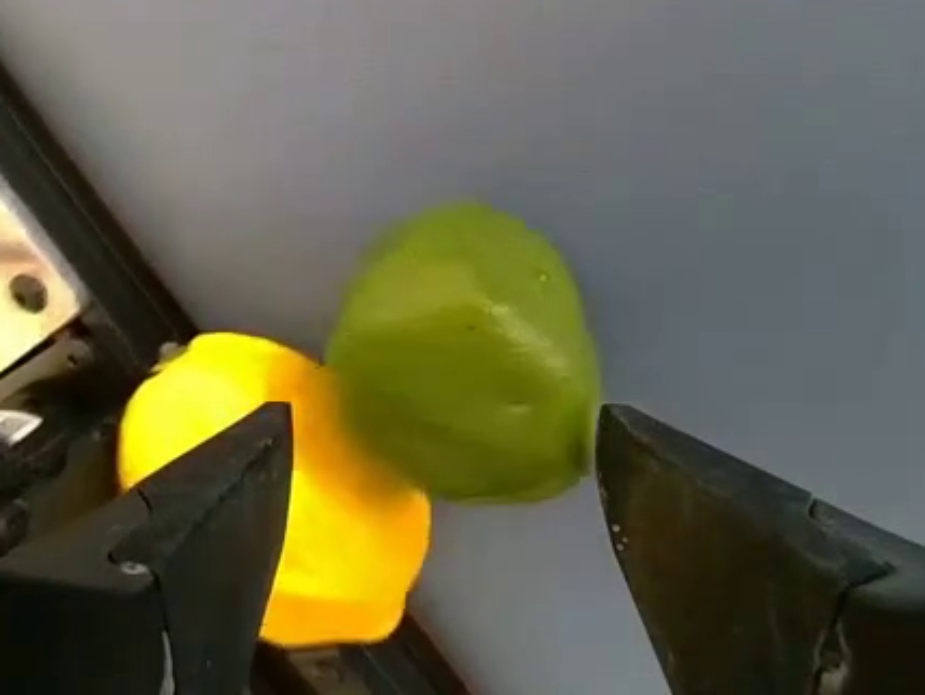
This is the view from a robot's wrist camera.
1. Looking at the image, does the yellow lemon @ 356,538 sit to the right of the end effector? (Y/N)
N.
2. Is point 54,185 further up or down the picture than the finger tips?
Up.
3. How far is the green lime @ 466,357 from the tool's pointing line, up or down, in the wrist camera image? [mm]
up by 15
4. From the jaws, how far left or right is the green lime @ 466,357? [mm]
right by 6
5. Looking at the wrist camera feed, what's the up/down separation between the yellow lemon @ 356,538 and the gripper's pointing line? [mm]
down by 25
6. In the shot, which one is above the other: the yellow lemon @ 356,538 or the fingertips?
The fingertips.
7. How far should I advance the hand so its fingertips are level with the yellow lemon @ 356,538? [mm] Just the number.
8
